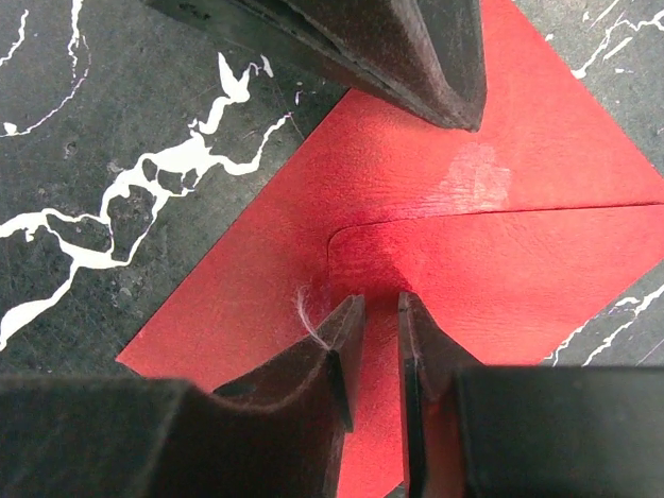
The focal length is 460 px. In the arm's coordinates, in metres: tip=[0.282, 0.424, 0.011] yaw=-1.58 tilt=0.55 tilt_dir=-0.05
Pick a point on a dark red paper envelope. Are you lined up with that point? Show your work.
Dark red paper envelope: at (511, 219)
Spot straight below the gripper: (377, 299)
Error right in the image ≈ 0.042 m
Error up in the image ≈ 0.026 m
Image right, in the arm's axes = (cos(yaw), sin(yaw)) = (cos(-1.58), sin(-1.58)) = (-0.009, -1.000)
Image up, in the arm's axes = (-sin(yaw), cos(yaw)) = (1.000, -0.009)
Move = error right × image right + error up × image up = 0.042 × (-0.009, -1.000) + 0.026 × (1.000, -0.009) = (0.026, -0.042) m
Goal = tip + move = (0.282, 0.424) + (0.026, -0.042) = (0.308, 0.382) m
Distance to move = √(0.026² + (-0.042)²) = 0.049 m
Lined up (within 0.02 m)? 0.049 ≥ 0.02, so no
